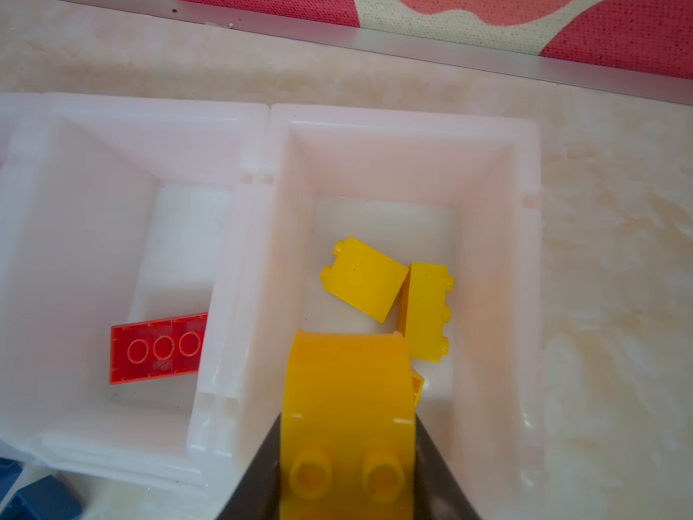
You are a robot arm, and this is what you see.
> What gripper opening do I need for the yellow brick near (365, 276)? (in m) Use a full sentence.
For the yellow brick near (365, 276), the width is 0.038 metres.
